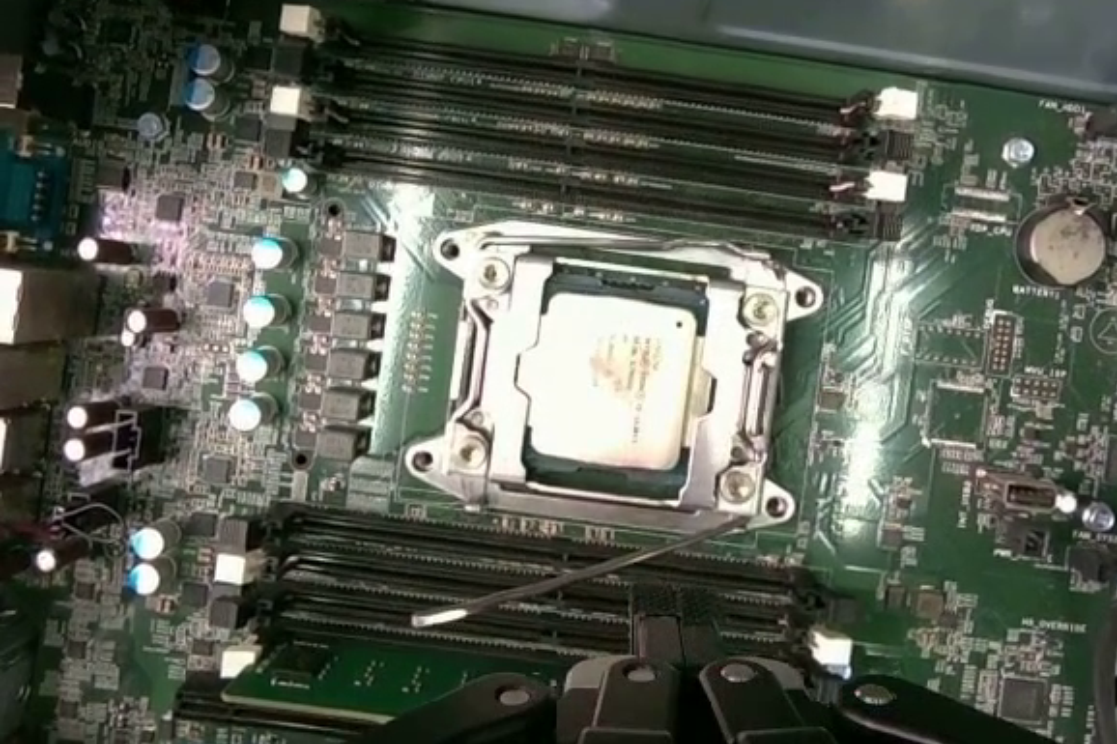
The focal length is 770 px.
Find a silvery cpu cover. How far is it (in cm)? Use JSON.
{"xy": [487, 402], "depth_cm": 19.5}
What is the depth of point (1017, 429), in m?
0.205
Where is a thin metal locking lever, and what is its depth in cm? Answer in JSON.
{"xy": [582, 571], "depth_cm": 19.6}
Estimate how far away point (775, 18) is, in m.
0.184
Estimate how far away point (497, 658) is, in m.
0.198
